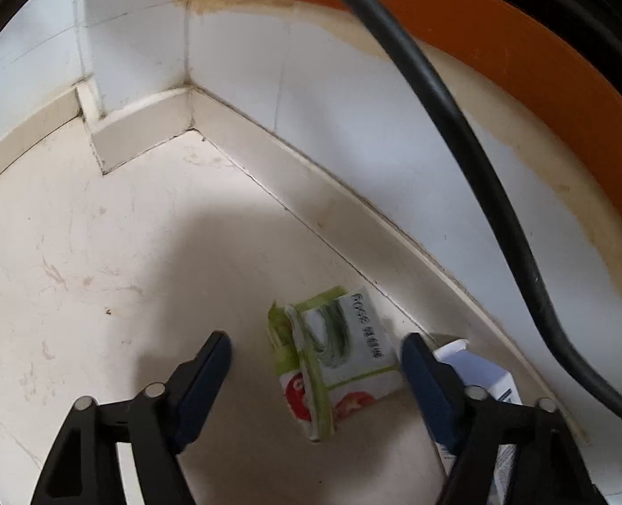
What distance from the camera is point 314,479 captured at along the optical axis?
3.94 inches

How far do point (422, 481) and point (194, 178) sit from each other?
10.04 inches

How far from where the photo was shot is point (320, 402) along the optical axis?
11.8 cm

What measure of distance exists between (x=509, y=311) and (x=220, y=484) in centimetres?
15.6

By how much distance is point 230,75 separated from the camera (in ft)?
0.429

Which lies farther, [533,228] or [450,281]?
[450,281]

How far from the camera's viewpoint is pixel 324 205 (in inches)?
5.52

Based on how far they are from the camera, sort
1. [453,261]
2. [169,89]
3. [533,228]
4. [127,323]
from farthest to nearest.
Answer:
1. [169,89]
2. [127,323]
3. [453,261]
4. [533,228]

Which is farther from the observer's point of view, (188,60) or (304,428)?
(188,60)

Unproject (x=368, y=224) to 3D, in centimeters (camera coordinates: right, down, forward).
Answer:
(2.7, -1.3, 12.8)

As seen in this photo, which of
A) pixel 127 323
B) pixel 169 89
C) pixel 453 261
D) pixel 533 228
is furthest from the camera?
pixel 169 89

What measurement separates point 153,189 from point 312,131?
134 millimetres

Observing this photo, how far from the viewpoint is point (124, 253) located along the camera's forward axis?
0.147 metres

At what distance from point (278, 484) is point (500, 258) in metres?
0.141

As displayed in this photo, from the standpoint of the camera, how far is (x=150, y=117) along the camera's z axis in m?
0.175

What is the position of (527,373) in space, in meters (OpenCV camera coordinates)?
(0.110, 0.059, 0.095)

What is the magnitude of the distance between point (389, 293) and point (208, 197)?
136 millimetres

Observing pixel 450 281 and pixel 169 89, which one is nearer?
pixel 450 281

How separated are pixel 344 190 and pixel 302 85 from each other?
54 millimetres

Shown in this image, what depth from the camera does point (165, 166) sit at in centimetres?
19.4

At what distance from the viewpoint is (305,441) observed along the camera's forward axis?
0.366ft

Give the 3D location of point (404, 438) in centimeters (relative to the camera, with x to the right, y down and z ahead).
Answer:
(5.2, 10.1, 11.8)

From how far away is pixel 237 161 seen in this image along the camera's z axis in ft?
0.570
